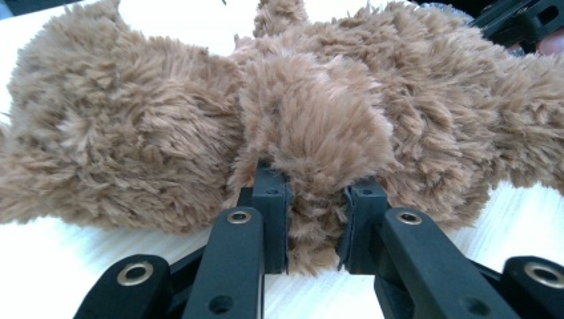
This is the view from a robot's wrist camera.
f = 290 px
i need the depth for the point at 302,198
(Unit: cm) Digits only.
8.8
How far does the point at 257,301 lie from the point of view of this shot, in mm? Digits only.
50
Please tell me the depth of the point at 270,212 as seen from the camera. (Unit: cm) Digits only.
7.9
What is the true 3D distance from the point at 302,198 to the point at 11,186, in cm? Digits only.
10.0
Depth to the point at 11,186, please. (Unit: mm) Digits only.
99
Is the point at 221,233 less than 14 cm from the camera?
yes
